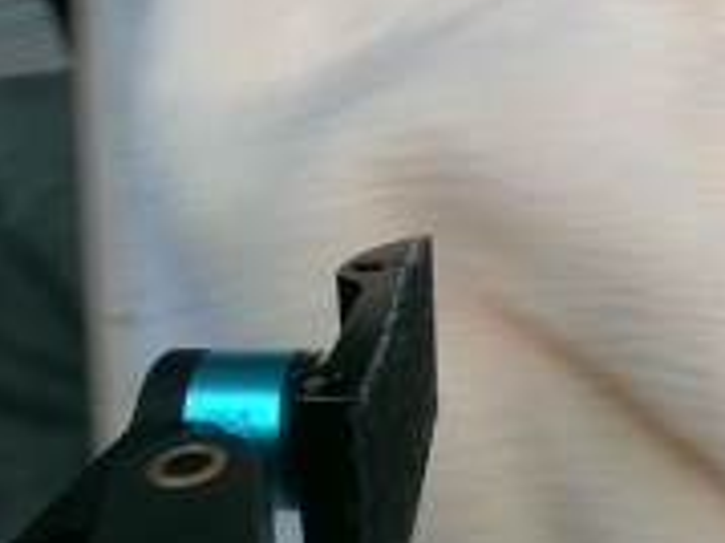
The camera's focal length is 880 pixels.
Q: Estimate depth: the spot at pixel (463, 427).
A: Around 192 millimeters.
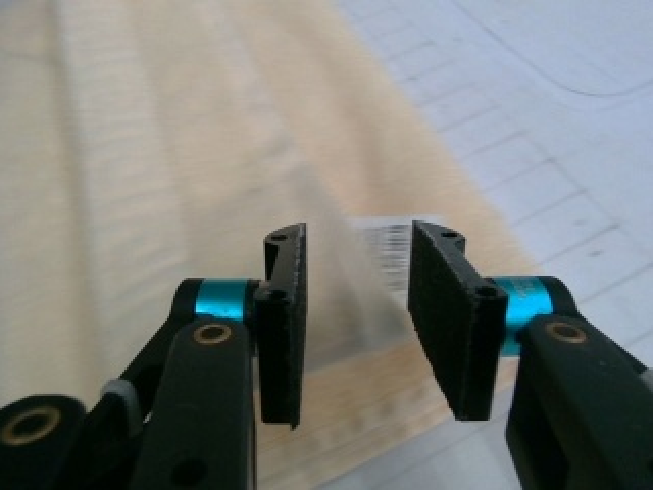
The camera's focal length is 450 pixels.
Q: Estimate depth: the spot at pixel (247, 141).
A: Around 216 millimeters.
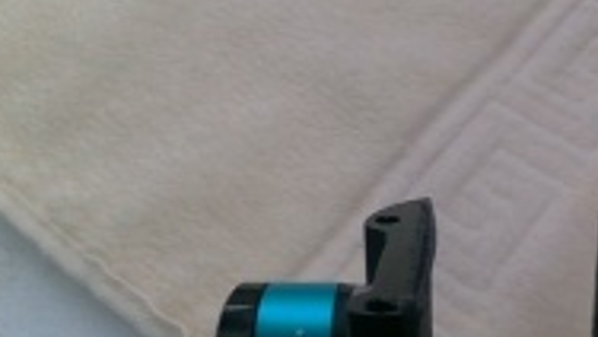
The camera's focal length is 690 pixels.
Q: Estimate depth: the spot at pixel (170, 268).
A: Around 184 millimeters.
